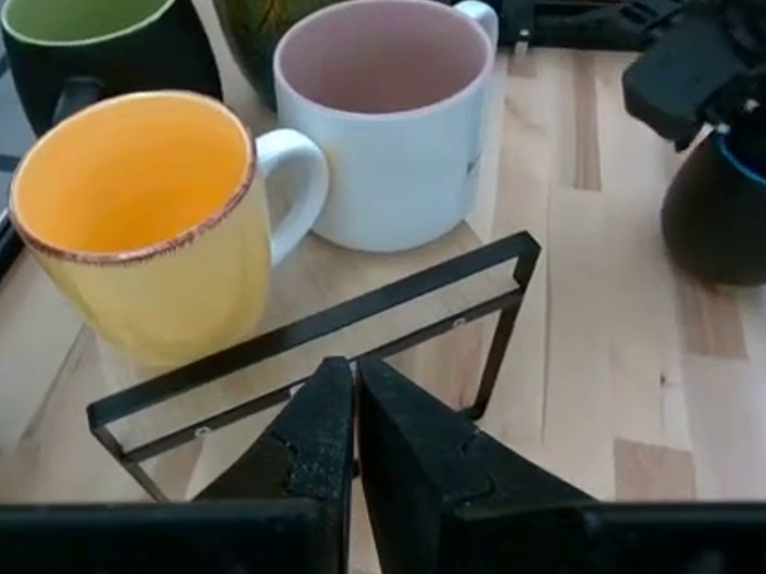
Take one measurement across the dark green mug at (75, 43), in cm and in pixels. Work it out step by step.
Real size ≈ 9.4 cm
Edge pixels: (7, 57), (199, 18)
Apparent size = √((199 − 7)² + (57 − 18)²) = 196 px
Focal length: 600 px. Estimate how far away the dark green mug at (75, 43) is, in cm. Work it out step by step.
Distance = focal length × real size / apparent size = 600 × 9.4 / 196 = 28.8 cm
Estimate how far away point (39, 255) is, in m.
0.195
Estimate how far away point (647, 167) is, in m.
0.549
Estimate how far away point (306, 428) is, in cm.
7.5
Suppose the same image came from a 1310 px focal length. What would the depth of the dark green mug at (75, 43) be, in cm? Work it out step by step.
Distance = focal length × real size / apparent size = 1310 × 9.4 / 196 = 62.8 cm
